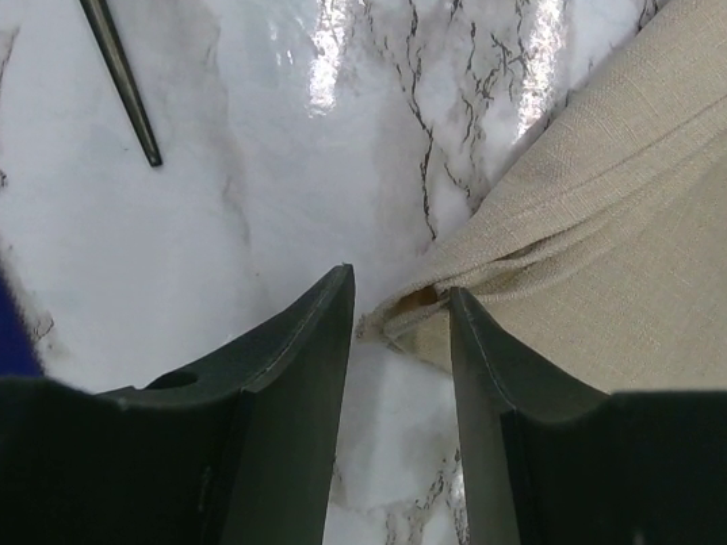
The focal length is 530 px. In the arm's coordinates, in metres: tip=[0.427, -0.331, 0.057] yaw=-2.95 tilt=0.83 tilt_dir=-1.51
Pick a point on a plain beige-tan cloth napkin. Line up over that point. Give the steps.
Plain beige-tan cloth napkin: at (661, 246)
Going straight down, the gripper lands at: (387, 281)
Error right in the image ≈ 0.101 m
Error up in the image ≈ 0.011 m
Image right, in the arm's axes = (cos(yaw), sin(yaw)) = (cos(-2.95), sin(-2.95)) = (-0.982, -0.190)
Image up, in the arm's axes = (-sin(yaw), cos(yaw)) = (0.190, -0.982)
Move = error right * image right + error up * image up = 0.101 * (-0.982, -0.190) + 0.011 * (0.190, -0.982) = (-0.097, -0.030) m
New position = tip + move = (0.427, -0.331) + (-0.097, -0.030) = (0.330, -0.361) m
Length of the move = sqrt((-0.097)^2 + (-0.030)^2) = 0.102 m
Lined up before moving (within 0.02 m)? 0.102 >= 0.02, so no
